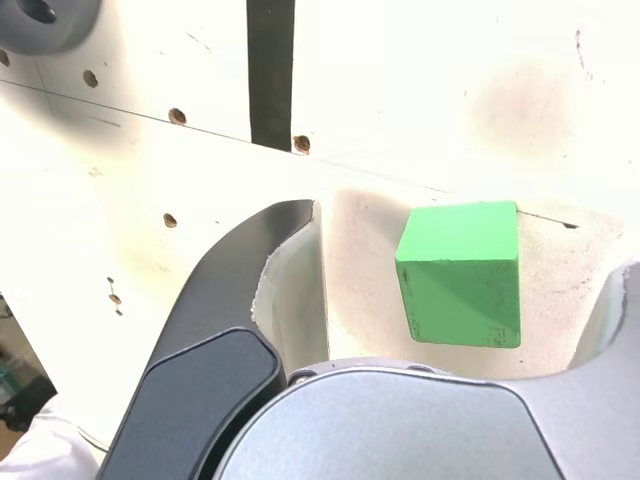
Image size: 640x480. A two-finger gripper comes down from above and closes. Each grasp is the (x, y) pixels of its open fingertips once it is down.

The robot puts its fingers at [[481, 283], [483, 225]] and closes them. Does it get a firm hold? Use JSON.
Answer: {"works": false, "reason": "too_narrow"}

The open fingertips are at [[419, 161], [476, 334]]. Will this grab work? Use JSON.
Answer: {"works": true}

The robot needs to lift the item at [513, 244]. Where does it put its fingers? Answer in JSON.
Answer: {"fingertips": [[390, 259], [550, 255]]}

